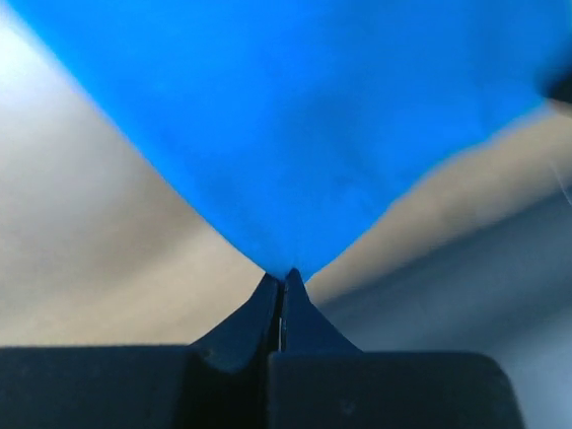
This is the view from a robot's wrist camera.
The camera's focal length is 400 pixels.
The point at x=287, y=281 lies at roughly 12.6 cm from the camera.
From the lens, the point at x=233, y=353 is about 7.3 cm away.
The straight-line distance between the point at x=74, y=339 and the point at x=468, y=218 is 23.9 cm.
From the lens, the point at x=74, y=339 is about 22.4 cm away.
Relative to the camera, the point at x=493, y=214 sits at a depth of 23.7 cm.
The offset in depth of the point at x=468, y=218 relative to the point at x=333, y=184 is 4.9 cm.
Seen from the camera, the point at x=396, y=296 lies at a depth of 25.1 cm.
